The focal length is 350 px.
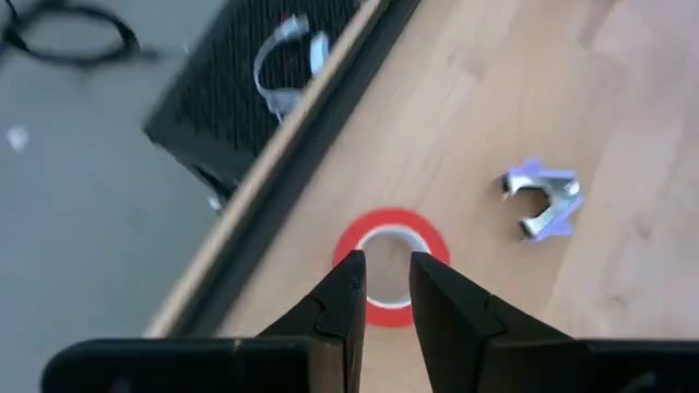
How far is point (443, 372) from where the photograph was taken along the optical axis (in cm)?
7.7

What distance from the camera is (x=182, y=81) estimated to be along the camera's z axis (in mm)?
508

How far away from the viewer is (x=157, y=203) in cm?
101.4

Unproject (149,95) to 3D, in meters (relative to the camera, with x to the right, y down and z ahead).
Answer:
(-0.632, -0.325, 1.091)

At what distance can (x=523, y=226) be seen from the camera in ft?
0.652

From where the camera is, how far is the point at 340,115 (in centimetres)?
20.6

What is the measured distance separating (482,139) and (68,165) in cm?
121.6

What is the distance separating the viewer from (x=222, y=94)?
0.508 m

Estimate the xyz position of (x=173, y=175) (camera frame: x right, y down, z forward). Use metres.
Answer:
(-0.528, -0.073, 1.036)

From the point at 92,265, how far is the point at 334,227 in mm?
1050

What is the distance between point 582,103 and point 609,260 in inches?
4.13

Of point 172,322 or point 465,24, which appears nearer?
point 172,322

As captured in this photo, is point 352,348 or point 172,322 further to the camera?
point 172,322

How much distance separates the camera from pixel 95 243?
3.207 feet

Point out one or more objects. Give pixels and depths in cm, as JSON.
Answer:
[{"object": "roll", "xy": [389, 265], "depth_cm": 20.1}]

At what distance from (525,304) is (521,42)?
0.573ft

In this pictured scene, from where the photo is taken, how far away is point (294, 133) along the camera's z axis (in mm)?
196

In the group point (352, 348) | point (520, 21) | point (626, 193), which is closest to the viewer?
point (352, 348)
